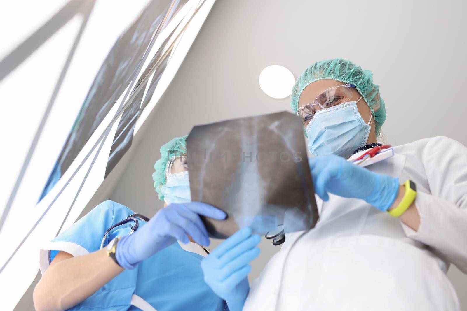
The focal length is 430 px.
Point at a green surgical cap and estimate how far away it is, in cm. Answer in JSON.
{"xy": [344, 77], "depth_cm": 126.0}
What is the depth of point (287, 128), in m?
0.83
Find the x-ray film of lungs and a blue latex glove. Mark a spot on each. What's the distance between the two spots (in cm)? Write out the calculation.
X-ray film of lungs: at (252, 174), depth ≈ 86.8 cm
Blue latex glove: at (167, 231), depth ≈ 88.5 cm
Gap in the image plane ≈ 21.3 cm
Depth gap = 88.5 - 86.8 = 1.7 cm
Straight-line distance = √(gap in the image plane² + depth gap²) = √(21.3² + 1.7²) = 21.4 cm
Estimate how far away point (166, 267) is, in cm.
124.7
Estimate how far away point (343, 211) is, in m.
1.00
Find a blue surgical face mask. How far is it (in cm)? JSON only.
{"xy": [337, 130], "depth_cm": 116.5}
